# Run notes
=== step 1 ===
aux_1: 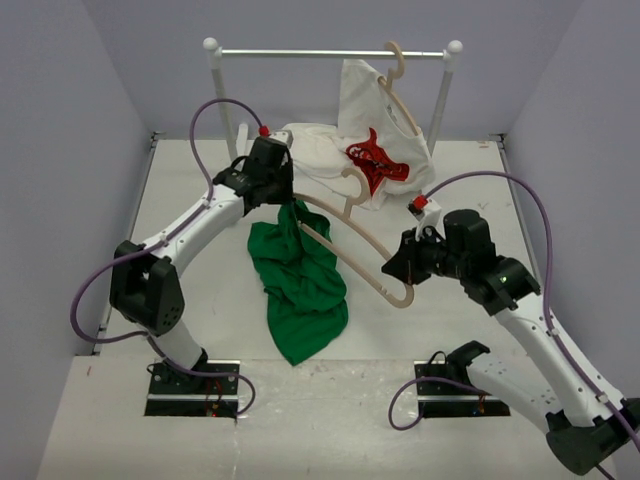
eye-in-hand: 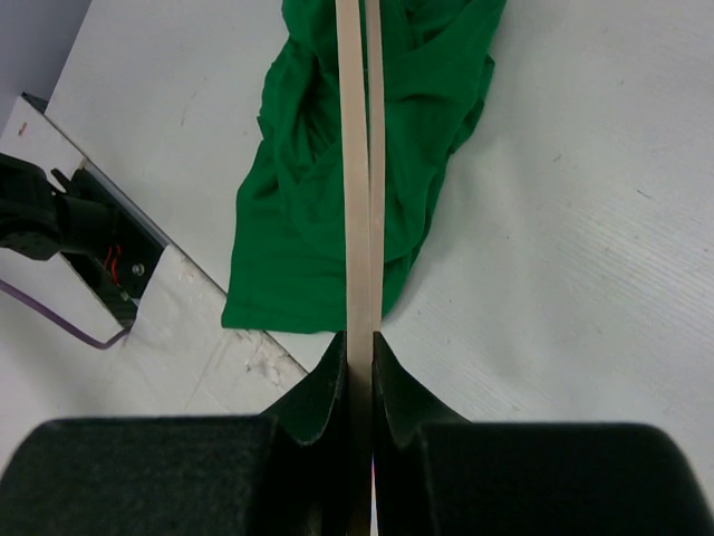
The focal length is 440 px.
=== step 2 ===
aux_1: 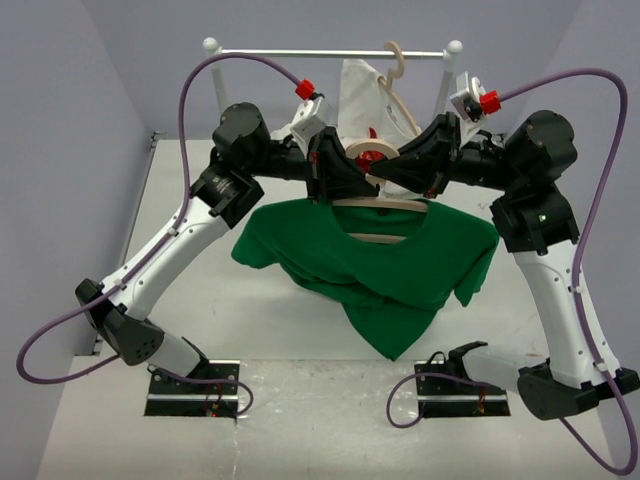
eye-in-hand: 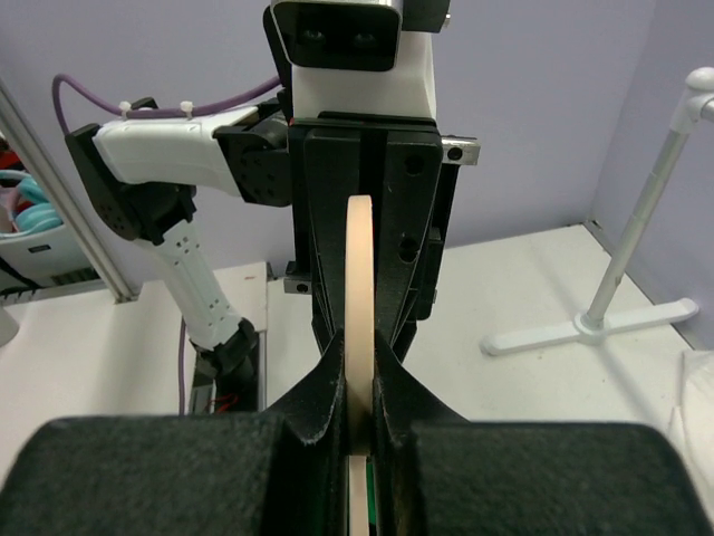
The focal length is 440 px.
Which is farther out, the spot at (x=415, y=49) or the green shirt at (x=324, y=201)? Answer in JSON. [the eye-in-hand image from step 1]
{"answer": "green shirt at (x=324, y=201)"}
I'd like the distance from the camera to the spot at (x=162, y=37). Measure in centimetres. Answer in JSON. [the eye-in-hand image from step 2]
{"answer_cm": 64}
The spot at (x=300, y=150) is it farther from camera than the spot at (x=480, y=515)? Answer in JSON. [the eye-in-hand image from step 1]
{"answer": true}
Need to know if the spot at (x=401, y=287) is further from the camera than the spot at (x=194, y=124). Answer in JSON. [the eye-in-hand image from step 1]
{"answer": false}
